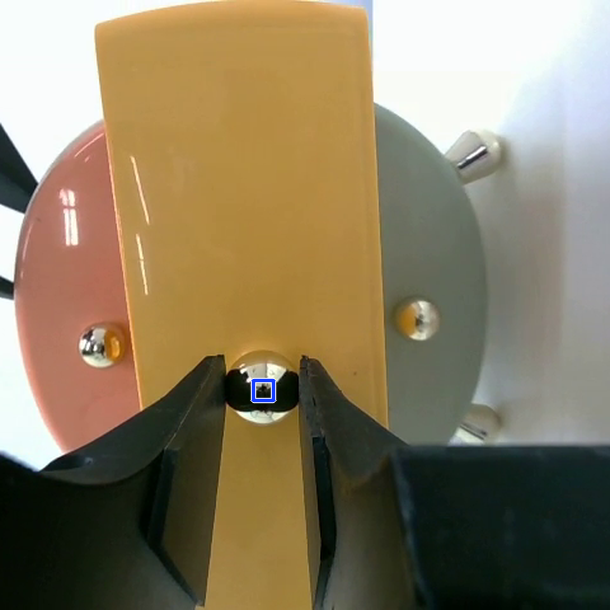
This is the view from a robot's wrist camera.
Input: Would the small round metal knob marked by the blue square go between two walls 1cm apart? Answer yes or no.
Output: No.
